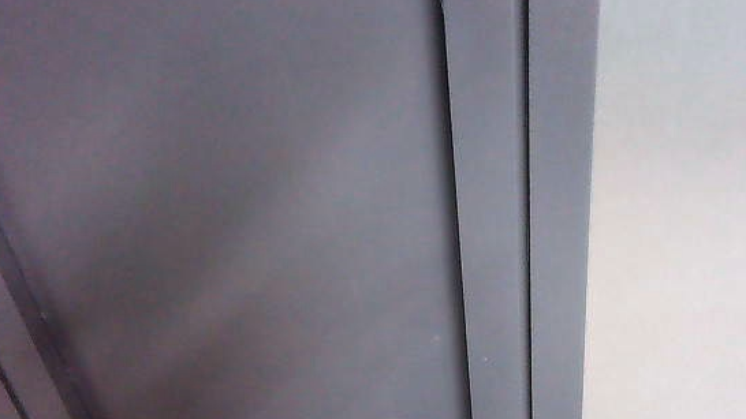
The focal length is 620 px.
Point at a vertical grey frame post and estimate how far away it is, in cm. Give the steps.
Location: (515, 199)
Opposite edges: (457, 214), (525, 213)
Span in pixels = √((525 - 457)² + (214 - 213)²) = 68 px
Actual span ≈ 2.8 cm
Depth = focal length × actual span / span in pixels = 620 × 2.8 / 68 = 25.5 cm
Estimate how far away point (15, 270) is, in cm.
28.8
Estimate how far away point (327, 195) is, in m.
0.27
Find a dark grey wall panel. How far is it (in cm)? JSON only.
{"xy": [228, 189], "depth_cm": 26.6}
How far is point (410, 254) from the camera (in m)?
0.28
